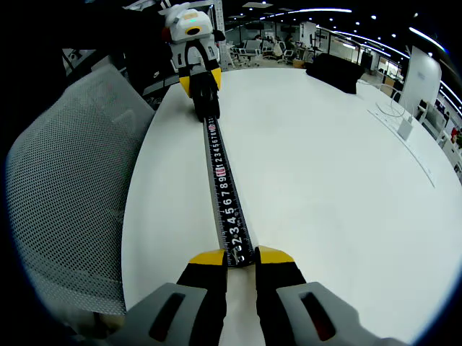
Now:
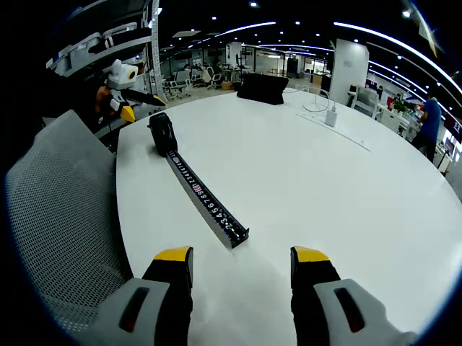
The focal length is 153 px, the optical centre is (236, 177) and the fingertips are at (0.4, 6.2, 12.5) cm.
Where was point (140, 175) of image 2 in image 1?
[169, 137]
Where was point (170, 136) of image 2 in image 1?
[210, 99]
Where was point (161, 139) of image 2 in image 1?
[201, 101]
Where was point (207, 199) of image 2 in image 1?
[227, 191]
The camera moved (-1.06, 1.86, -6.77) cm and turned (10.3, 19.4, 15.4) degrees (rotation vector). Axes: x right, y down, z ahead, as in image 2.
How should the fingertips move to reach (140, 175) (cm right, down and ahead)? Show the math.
Match in image 1: (169, 137)
Lens distortion: too large to triangulate
Estimated depth ≈ 26.3 cm
Right of the camera ≈ -19.2 cm
Down from the camera ≈ -0.3 cm
From the fingertips = (right, down, depth) − fingertips = (-19.2, -0.3, 26.3) − (0.4, 6.2, 12.5) = (-19.6, -6.5, 13.8) cm
If I closed now, would that point be between the fingertips? no
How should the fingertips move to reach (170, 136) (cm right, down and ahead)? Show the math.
Match in image 1: (210, 99)
Lens distortion: too large to triangulate
Estimated depth ≈ 28.8 cm
Right of the camera ≈ -13.8 cm
Down from the camera ≈ -8.4 cm
From the fingertips = (right, down, depth) − fingertips = (-13.8, -8.4, 28.8) − (0.4, 6.2, 12.5) = (-14.2, -14.6, 16.3) cm
If I closed now, would that point be between the fingertips? no
